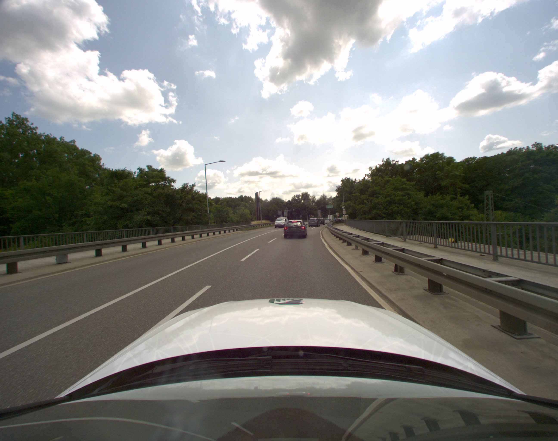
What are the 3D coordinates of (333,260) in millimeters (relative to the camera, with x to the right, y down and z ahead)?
(1803, 1453, 7389)

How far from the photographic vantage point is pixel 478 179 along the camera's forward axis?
5252 cm

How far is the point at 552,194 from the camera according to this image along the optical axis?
127ft

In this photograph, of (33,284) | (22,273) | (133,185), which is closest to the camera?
(33,284)

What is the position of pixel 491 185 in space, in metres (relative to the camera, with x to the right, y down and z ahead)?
(49.56, -8.03, 49.61)

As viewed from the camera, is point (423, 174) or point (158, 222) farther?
point (423, 174)

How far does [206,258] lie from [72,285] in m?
3.97

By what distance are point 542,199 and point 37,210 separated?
83.2m

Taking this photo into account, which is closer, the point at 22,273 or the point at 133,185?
the point at 22,273

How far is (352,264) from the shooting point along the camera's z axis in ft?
21.5

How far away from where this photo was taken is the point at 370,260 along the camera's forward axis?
6642 mm

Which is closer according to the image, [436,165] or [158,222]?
[158,222]

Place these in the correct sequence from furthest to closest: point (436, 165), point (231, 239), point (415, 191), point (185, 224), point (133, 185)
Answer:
point (436, 165) > point (415, 191) > point (185, 224) > point (133, 185) > point (231, 239)

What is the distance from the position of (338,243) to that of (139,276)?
29.4ft

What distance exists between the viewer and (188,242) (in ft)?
47.6

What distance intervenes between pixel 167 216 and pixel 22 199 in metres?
24.1

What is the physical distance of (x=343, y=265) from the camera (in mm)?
6586

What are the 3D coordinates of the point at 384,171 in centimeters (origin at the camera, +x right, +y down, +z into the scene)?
(2771, -1273, 5672)

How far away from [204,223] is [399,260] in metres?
26.5

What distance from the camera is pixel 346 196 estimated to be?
46033 millimetres

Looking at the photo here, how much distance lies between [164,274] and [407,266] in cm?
621

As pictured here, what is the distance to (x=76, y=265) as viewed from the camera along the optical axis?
7117 millimetres

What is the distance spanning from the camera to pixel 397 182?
43.6 metres
